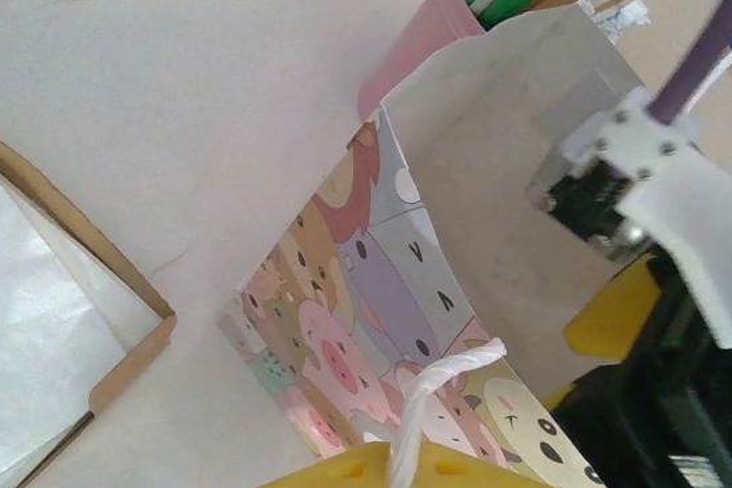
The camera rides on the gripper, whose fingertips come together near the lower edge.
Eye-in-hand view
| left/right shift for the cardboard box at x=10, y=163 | 21.8 centimeters to the left. |
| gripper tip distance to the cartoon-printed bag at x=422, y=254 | 6.9 centimeters. |
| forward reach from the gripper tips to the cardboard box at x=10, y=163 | 21.9 centimeters. |
